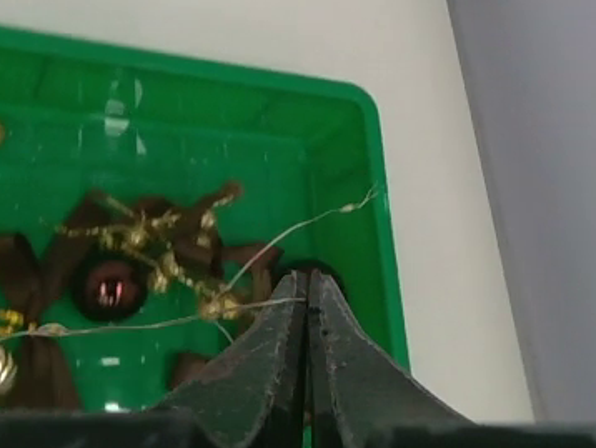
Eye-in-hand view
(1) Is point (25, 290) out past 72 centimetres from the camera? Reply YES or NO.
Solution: NO
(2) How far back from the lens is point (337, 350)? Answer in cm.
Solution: 9.8 centimetres
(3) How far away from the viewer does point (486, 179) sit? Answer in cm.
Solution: 54.6 centimetres
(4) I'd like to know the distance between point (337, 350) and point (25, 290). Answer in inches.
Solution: 10.0 inches
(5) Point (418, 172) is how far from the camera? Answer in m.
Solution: 0.473 metres
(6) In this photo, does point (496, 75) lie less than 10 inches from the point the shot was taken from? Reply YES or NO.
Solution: NO
